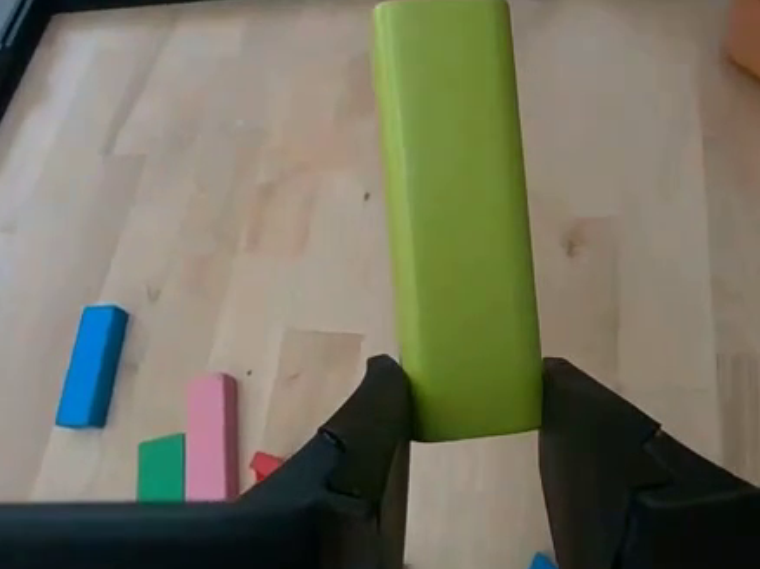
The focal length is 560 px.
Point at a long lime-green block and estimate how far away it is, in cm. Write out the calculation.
Position in the image: (446, 91)
Edges: (389, 223), (526, 211)
Apparent size = √((526 - 389)² + (223 - 211)²) = 138 px
Actual size ≈ 2.4 cm
Distance = focal length · actual size / apparent size = 560 · 2.4 / 138 = 9.7 cm
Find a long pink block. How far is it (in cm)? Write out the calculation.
Position in the image: (212, 394)
Edges: (186, 438), (236, 438)
Apparent size = 236 - 186 = 50 px
Actual size ≈ 2.8 cm
Distance = focal length · actual size / apparent size = 560 · 2.8 / 50 = 31.4 cm
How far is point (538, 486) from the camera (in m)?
0.28
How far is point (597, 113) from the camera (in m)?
0.35
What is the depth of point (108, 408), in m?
0.34
